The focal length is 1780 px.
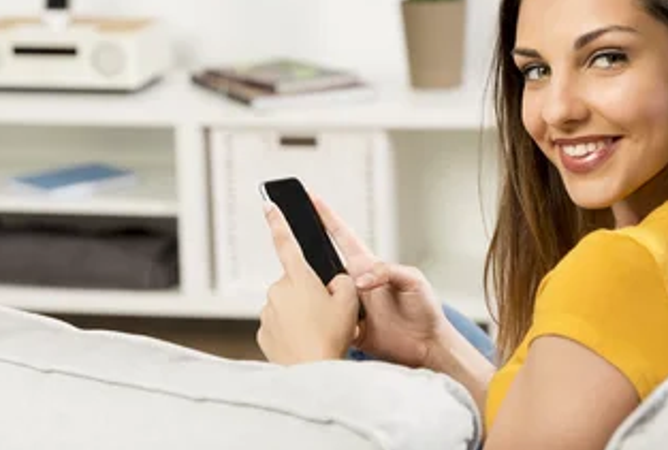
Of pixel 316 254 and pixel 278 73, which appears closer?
pixel 316 254

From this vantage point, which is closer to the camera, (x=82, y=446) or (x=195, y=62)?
(x=82, y=446)

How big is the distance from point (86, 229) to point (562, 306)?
2.94 meters

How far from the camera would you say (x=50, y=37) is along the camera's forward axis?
381 centimetres

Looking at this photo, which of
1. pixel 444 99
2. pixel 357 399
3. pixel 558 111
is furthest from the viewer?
pixel 444 99

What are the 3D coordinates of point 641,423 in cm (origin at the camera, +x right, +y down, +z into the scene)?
(15, 10, 87)

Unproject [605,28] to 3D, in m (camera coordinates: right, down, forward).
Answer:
(0.23, -0.17, 1.53)

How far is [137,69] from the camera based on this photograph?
3.79 meters

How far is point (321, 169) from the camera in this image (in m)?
3.66

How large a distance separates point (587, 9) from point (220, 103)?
226cm

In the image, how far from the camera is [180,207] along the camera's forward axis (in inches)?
147

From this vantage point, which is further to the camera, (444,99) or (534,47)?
(444,99)

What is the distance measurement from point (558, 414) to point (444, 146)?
9.24ft

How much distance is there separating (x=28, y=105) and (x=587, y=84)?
7.90 feet

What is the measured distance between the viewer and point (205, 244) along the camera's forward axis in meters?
3.77

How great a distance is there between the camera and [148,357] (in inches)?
38.8

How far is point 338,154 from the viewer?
365 cm

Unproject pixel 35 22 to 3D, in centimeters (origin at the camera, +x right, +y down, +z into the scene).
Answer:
(-66, -45, 399)

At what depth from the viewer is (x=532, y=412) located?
110 cm

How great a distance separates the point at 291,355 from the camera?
1.57m

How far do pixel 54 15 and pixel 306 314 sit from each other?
7.92ft

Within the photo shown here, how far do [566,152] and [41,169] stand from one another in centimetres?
265

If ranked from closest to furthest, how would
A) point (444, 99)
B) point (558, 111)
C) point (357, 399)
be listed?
1. point (357, 399)
2. point (558, 111)
3. point (444, 99)
